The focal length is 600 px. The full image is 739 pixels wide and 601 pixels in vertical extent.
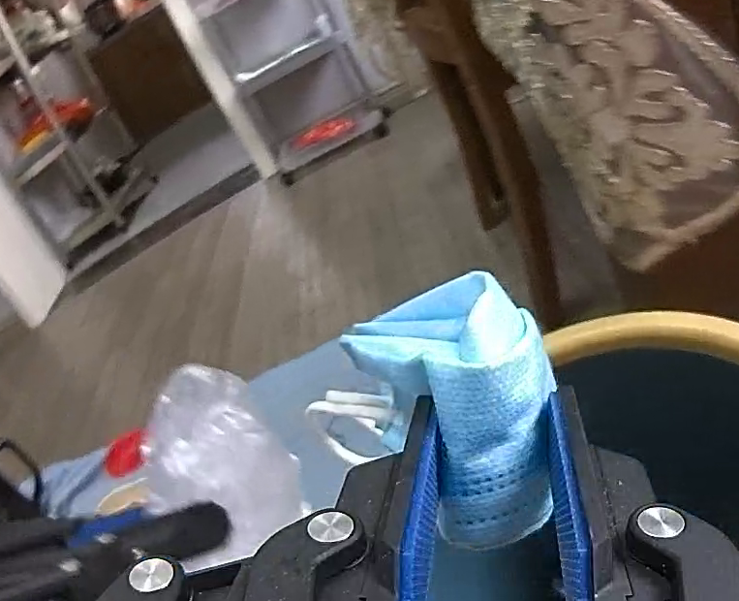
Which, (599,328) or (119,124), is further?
(119,124)

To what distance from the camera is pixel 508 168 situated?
0.617 m

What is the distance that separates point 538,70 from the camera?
300 mm

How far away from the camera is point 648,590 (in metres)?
0.066

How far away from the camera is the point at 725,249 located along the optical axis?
0.332 meters

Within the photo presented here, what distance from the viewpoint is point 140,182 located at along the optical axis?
2.692m

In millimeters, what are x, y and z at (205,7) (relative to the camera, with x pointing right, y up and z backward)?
(-485, 780, -1460)

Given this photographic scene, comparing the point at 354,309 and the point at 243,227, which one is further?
the point at 243,227

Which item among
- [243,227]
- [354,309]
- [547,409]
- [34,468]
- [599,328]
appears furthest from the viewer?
[243,227]

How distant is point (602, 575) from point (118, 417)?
1275 mm

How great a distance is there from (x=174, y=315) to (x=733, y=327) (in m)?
1.312

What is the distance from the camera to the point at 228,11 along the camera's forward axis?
1.554 meters

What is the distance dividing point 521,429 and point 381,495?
3.5cm

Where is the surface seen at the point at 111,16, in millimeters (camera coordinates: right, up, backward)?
(-1705, 1693, -3197)

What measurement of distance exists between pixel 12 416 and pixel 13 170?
116.8 cm

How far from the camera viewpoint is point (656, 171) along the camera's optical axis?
0.281 metres

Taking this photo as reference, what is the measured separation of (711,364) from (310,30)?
1.590 meters

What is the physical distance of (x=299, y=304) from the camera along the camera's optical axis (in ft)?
3.727

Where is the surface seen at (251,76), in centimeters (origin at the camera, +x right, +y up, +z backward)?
(-34.6, 60.3, -154.4)

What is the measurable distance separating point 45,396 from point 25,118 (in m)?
1.542

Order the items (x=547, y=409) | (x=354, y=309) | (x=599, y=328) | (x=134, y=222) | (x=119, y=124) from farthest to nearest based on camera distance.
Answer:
(x=119, y=124), (x=134, y=222), (x=354, y=309), (x=599, y=328), (x=547, y=409)

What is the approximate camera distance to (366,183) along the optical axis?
1.424 meters

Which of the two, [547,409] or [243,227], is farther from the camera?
[243,227]
